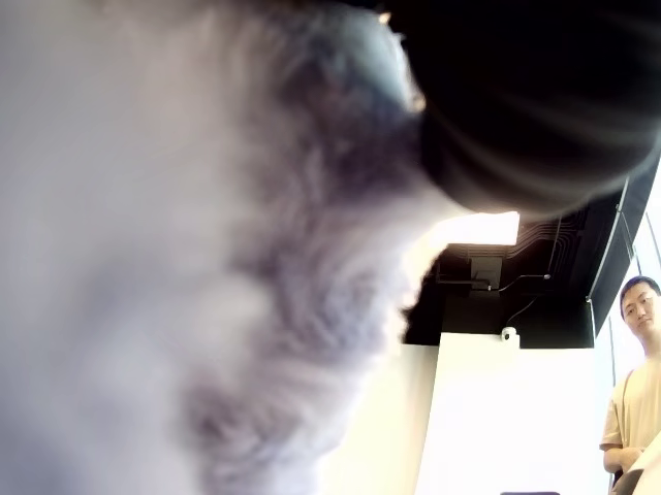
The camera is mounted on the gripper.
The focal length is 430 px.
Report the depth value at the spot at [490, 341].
roughly 11.2 feet
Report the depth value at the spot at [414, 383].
roughly 11.4 feet
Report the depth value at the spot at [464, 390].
roughly 10.4 feet
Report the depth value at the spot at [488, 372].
roughly 10.6 feet
